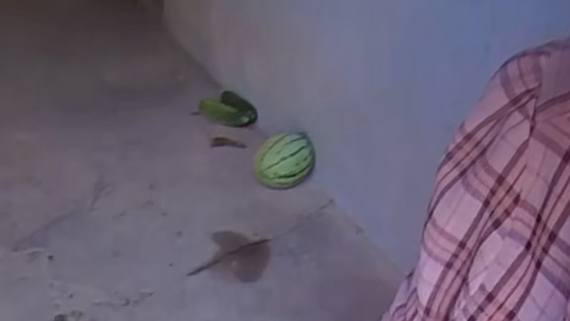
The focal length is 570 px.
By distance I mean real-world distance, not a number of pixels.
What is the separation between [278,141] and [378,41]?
0.42 metres

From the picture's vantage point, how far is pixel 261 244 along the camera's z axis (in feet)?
4.28

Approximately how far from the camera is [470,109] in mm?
1351

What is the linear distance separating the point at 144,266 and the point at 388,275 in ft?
1.70

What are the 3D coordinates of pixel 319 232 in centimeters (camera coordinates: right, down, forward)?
(8.1, 17.2, 134.1)

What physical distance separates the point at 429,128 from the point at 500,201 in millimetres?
1115

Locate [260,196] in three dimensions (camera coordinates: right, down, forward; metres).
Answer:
(-0.064, 0.094, 1.484)

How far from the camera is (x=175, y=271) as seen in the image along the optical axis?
3.960 ft

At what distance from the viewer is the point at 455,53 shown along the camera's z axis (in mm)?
1238

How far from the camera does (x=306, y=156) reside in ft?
4.92

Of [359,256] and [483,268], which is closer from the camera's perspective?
[483,268]

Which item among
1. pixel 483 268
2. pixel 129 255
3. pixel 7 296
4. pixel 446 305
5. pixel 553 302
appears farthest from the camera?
pixel 129 255

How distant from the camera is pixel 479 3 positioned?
1.17m

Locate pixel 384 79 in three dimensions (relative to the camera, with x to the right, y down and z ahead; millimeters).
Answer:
(221, -181, 1254)

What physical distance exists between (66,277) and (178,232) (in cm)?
28.1

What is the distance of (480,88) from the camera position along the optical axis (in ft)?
4.33

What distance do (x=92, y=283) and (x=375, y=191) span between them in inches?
27.73

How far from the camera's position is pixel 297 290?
45.77 inches

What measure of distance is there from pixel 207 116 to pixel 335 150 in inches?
23.83

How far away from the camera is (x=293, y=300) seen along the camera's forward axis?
113.2 cm

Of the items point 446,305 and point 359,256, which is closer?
point 446,305

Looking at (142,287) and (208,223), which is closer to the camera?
(142,287)

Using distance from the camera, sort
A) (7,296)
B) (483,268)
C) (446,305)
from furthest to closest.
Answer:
(7,296), (446,305), (483,268)
